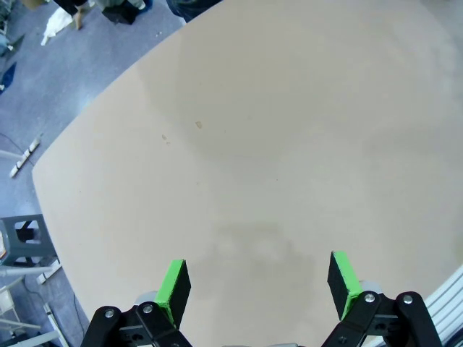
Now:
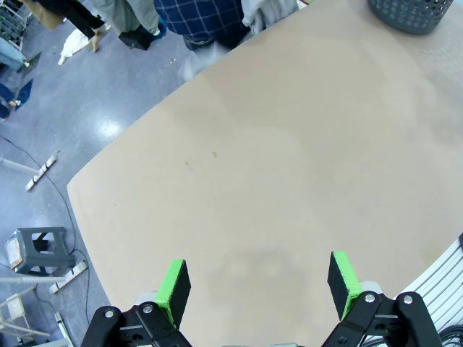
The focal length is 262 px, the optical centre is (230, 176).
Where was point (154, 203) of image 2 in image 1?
[124, 189]
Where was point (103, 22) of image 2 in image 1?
[86, 0]
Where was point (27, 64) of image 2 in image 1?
[10, 48]
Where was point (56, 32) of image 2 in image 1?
[40, 13]
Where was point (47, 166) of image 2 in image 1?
[30, 151]
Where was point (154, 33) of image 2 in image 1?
[139, 7]
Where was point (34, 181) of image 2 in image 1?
[18, 167]
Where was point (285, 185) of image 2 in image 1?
[288, 163]
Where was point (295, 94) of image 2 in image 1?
[299, 50]
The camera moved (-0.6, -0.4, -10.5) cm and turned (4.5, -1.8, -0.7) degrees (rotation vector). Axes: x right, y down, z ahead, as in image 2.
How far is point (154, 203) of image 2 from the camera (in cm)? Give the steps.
Same point in image 1: (124, 189)
Lens distortion: too large to triangulate
Depth ≈ 50.0 cm
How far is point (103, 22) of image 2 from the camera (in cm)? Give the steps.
Same point in image 1: (86, 0)
Lens distortion: too large to triangulate
Depth ≈ 194.5 cm
